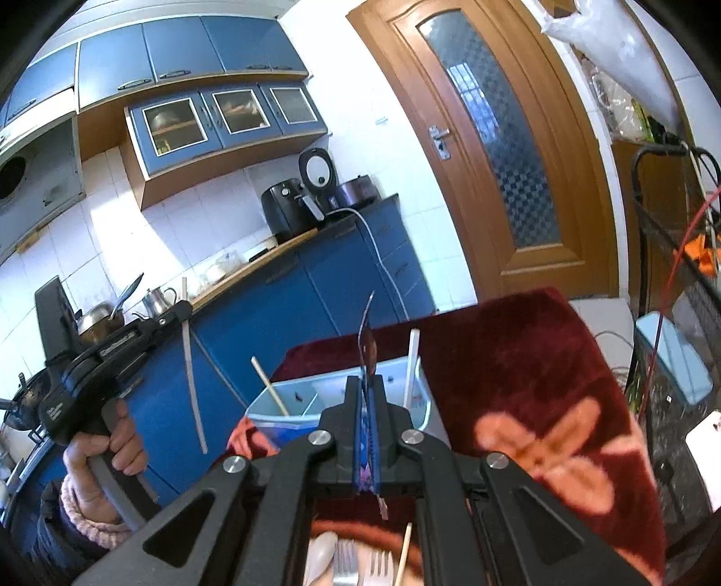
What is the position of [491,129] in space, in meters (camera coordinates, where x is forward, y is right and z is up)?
(0.959, 0.598, 0.841)

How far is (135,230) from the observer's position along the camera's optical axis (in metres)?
0.898

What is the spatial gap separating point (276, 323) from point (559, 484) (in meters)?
0.877

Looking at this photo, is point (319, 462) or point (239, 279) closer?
point (319, 462)

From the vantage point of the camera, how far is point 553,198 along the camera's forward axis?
97.7 cm

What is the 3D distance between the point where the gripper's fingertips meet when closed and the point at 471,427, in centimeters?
19.8

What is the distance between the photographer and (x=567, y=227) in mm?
1006

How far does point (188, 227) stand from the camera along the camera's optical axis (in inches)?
43.17

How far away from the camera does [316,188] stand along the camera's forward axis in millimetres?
1441

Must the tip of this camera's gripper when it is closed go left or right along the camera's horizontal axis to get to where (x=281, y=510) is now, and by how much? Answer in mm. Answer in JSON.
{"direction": "left", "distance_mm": 20}

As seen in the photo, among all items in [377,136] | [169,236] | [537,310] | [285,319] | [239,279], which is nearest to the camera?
[537,310]

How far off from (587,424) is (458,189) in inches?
50.67

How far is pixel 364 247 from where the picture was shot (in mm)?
1254

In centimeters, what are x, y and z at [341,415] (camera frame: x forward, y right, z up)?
(9.2, -0.7, -3.6)

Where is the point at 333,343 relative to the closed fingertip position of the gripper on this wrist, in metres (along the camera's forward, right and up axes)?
(0.449, -0.059, -0.028)

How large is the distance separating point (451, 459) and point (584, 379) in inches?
10.63

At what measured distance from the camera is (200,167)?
0.930 m

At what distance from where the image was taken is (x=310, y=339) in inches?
39.37

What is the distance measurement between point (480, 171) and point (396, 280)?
2.324 ft

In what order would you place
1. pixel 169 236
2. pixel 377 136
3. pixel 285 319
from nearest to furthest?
pixel 285 319 → pixel 169 236 → pixel 377 136

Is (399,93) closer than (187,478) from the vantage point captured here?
No

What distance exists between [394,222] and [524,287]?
0.793 meters

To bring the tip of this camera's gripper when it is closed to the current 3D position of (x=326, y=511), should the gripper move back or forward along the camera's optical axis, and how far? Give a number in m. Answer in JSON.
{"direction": "forward", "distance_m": 0.106}

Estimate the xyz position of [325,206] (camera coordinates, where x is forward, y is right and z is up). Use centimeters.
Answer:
(133.6, -18.4, 54.3)

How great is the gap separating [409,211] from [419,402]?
1.406 m

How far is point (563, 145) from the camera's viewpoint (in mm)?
805

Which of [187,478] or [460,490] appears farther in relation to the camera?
[187,478]
